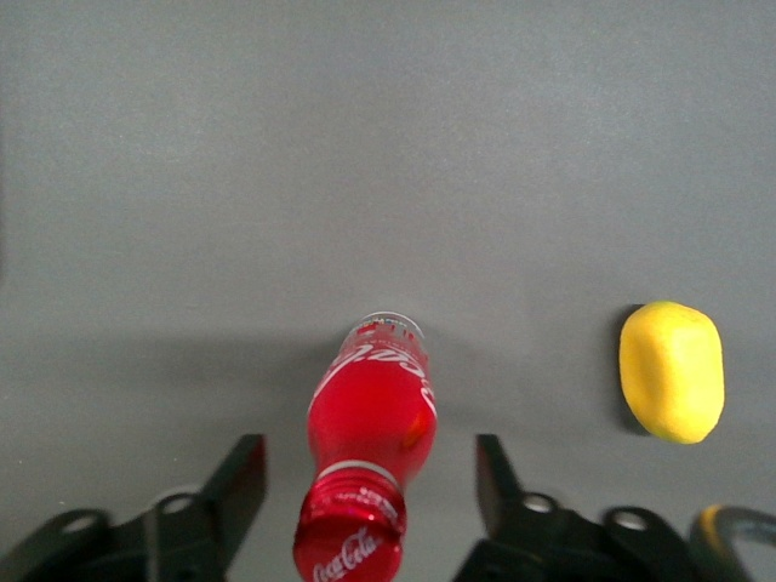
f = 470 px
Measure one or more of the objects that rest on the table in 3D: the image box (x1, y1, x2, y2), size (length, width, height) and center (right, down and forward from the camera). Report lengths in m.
1. yellow lemon: [620, 301, 724, 444], [0.076, 0.042, 0.041], [0.161, 0.045, 0.267] m

